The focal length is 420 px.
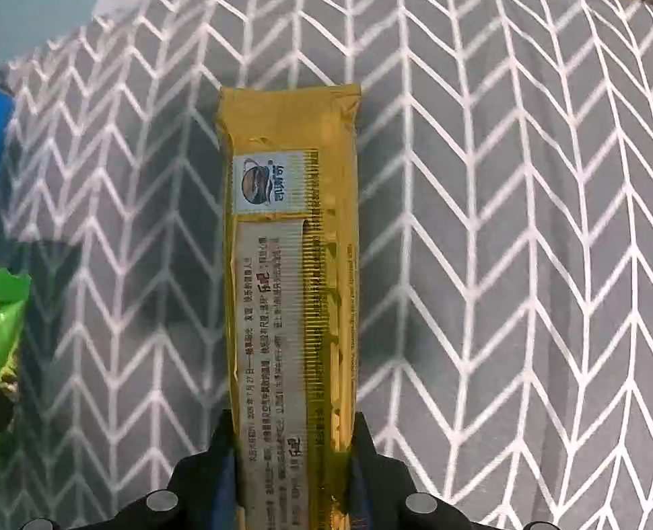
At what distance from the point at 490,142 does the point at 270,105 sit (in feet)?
0.308

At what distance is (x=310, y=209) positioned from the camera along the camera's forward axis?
0.109 meters

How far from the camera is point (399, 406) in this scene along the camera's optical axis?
149 millimetres

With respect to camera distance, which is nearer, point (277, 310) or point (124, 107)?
point (277, 310)

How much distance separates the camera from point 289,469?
98 mm

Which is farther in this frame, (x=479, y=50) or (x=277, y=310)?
(x=479, y=50)

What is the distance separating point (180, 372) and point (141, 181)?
9.5cm

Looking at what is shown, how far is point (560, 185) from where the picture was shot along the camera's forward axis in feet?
0.496

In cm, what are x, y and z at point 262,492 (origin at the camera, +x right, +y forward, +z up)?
(-1.6, 9.7, -6.0)

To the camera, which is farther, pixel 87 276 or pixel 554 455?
pixel 87 276

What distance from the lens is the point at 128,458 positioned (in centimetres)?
16.6

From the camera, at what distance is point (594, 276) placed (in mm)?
142

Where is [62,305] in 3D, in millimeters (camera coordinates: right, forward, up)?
(-139, 188, -17)

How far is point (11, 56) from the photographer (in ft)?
1.503

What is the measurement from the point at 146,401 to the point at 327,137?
139 millimetres

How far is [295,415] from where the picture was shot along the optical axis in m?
0.101

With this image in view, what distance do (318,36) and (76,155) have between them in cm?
14.8
